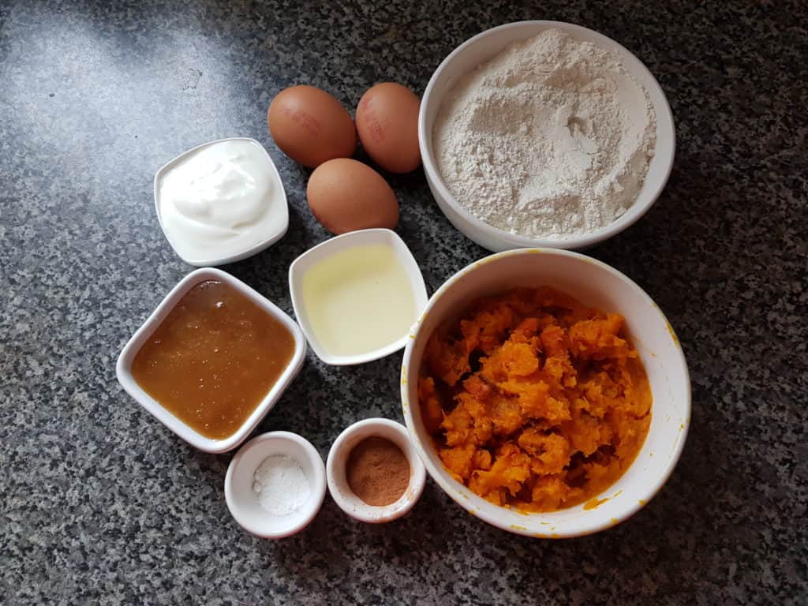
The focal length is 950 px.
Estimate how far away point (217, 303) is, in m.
0.594
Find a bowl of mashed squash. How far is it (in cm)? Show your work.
Location: (544, 392)
Edge pixels: (443, 285), (646, 501)
Size in pixels = sqrt((646 - 443)**2 + (501 - 285)**2) = 296 px
Real size ~ 16.9 cm
Distance = focal length * real size / size in pixels = 950 * 16.9 / 296 = 54.2 cm
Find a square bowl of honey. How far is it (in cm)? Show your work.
Location: (212, 360)
Edge pixels: (144, 408), (280, 309)
Size in pixels = sqrt((280 - 144)**2 + (408 - 309)**2) = 168 px
Real size ~ 10.4 cm
Distance = focal length * real size / size in pixels = 950 * 10.4 / 168 = 58.8 cm
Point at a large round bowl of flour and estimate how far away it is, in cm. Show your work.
Location: (544, 137)
Edge pixels: (418, 130), (673, 142)
Size in pixels = sqrt((673 - 418)**2 + (142 - 130)**2) = 255 px
Real size ~ 15.9 cm
Distance = focal length * real size / size in pixels = 950 * 15.9 / 255 = 59.2 cm
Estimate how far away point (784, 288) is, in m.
0.618
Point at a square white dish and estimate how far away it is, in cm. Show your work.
Location: (158, 321)
Edge pixels: (129, 394), (298, 327)
Size in pixels = sqrt((298 - 129)**2 + (394 - 327)**2) = 182 px
Real size ~ 11.2 cm
Distance = focal length * real size / size in pixels = 950 * 11.2 / 182 = 58.5 cm
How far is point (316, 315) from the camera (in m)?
0.607
